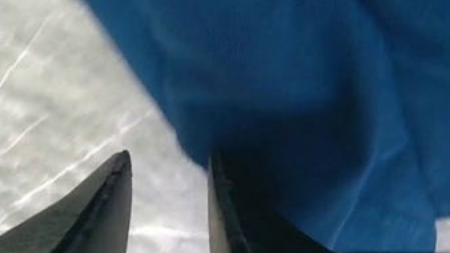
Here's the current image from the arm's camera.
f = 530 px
Q: Give me the fingertip distance to the blue cloth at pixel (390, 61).
A: The straight-line distance between the gripper tips and the blue cloth is 0.07 metres.
